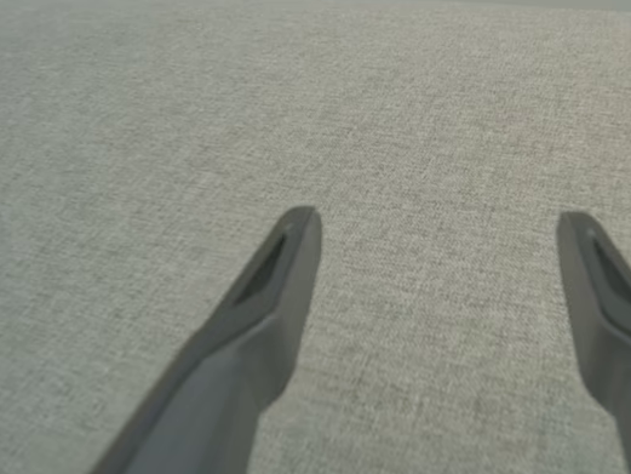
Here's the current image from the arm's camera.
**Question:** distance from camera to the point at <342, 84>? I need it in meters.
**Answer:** 0.245 meters.

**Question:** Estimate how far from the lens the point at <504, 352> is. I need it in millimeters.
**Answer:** 138 millimeters.

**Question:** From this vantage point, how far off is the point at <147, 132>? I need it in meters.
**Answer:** 0.242 meters.

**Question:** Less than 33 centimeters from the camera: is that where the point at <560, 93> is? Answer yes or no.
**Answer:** Yes.

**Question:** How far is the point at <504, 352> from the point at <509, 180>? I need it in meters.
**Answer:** 0.064 meters.

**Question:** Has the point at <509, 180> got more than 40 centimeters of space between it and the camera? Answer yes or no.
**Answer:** No.

